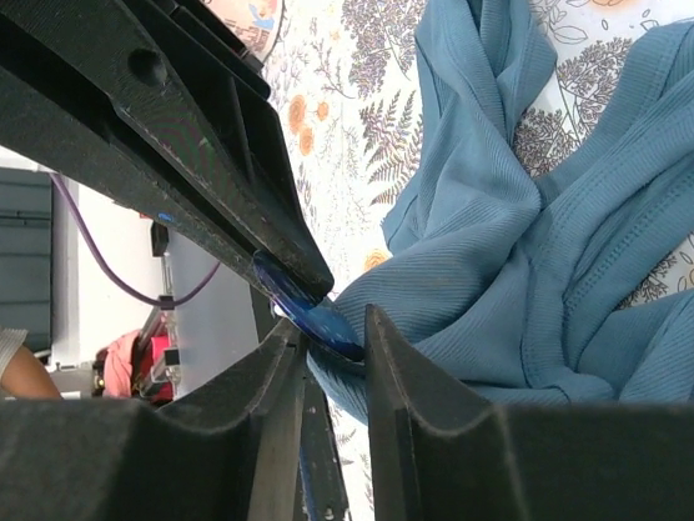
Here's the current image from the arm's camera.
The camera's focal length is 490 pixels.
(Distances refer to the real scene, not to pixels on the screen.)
The segment joining point 433,381 and point 64,258 has a length of 258.7cm.
Looking at point 569,183 and point 658,321, what sits nearer the lens is point 658,321.
In the real scene, point 85,178 and point 658,321 are separated by 21.4cm, point to point.
The depth of point 64,258 is 229.0cm.
The front-to-back separation from point 433,381 back to point 111,374 is 99.1cm.
Comparing point 85,178 with point 503,138, the object at greater depth is point 503,138.
